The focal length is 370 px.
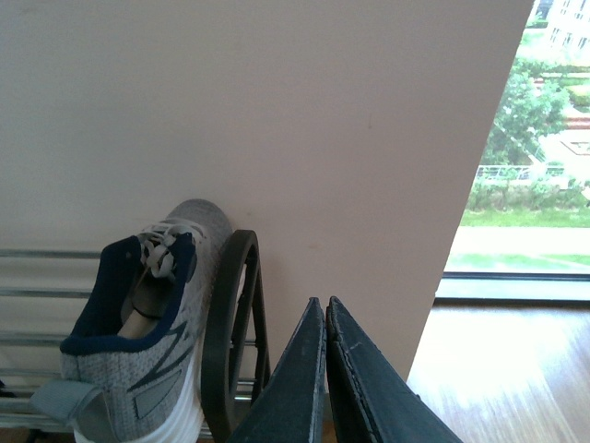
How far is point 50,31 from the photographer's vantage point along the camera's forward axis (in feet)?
1.016

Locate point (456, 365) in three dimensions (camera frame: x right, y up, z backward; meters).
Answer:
(0.403, -0.349, -0.910)

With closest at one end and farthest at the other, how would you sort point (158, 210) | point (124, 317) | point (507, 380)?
1. point (124, 317)
2. point (158, 210)
3. point (507, 380)

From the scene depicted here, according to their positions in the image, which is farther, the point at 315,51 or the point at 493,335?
the point at 493,335

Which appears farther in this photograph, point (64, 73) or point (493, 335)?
point (493, 335)

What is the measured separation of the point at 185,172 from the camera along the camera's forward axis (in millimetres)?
382

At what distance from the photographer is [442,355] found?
939 millimetres

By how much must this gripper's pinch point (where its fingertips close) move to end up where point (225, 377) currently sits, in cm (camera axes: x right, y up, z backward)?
(-5.9, -8.8, -16.8)

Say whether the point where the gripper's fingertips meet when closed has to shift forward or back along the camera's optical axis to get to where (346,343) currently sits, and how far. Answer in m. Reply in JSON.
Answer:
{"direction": "back", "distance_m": 0.023}

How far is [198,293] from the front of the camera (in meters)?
0.277

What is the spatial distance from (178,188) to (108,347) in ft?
0.747

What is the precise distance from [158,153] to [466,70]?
302mm

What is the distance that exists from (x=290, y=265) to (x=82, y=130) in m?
0.267

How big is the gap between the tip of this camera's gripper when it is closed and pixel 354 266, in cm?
36.4

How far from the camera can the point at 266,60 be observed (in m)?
0.320

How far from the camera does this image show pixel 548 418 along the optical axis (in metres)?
0.787

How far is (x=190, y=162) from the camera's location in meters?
0.376

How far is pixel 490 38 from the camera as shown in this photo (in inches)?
12.07

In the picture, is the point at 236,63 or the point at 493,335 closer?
the point at 236,63

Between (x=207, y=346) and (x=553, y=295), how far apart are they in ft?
3.849

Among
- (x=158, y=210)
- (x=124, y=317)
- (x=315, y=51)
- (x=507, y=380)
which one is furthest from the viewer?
(x=507, y=380)

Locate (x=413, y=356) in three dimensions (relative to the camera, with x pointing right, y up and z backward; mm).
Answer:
(184, -203, -568)

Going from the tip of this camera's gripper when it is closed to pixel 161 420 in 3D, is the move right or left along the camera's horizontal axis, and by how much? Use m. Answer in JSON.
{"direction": "left", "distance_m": 0.090}

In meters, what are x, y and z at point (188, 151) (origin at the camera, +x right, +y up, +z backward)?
(-0.107, 0.075, -0.370)

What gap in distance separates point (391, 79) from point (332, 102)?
2.20 inches

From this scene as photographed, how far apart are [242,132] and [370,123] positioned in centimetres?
12.3

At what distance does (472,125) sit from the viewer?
0.351m
